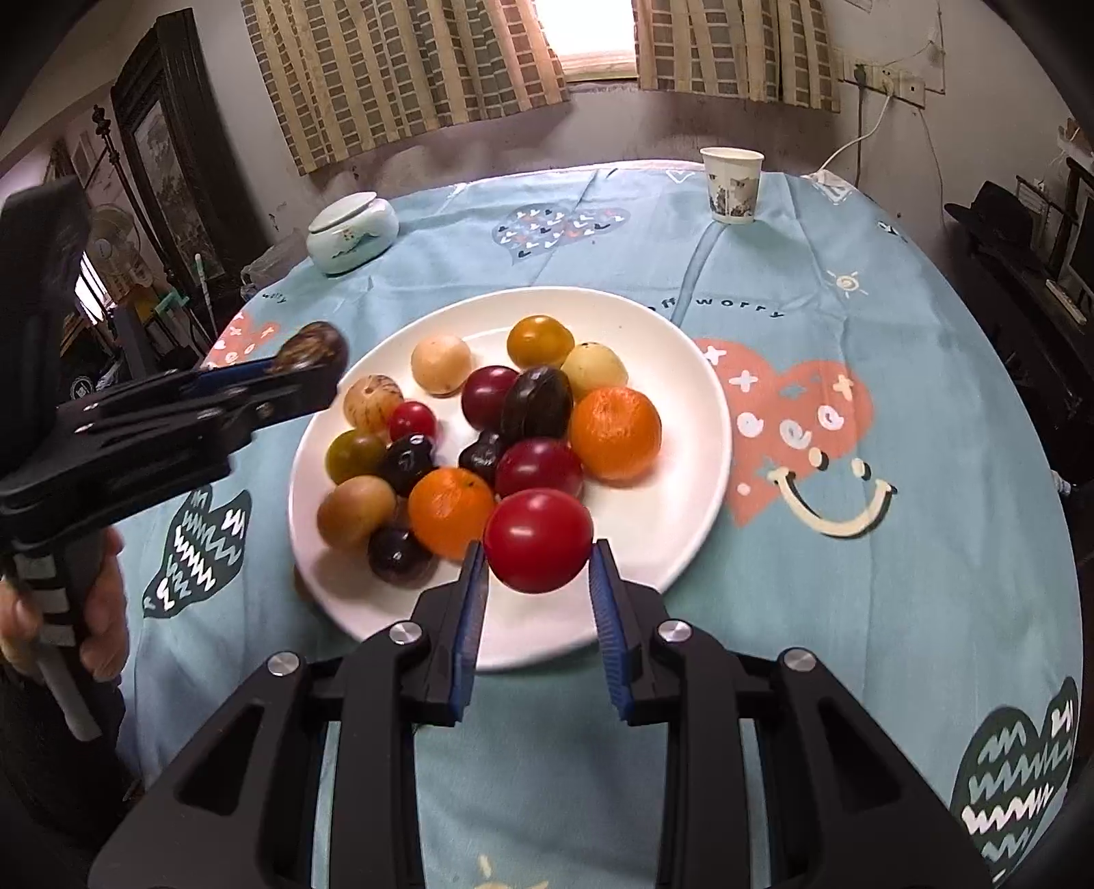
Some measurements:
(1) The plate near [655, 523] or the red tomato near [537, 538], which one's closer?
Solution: The red tomato.
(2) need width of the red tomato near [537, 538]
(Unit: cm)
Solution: ~3.0 cm.
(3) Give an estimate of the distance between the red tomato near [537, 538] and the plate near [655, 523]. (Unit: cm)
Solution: ~10.4 cm.
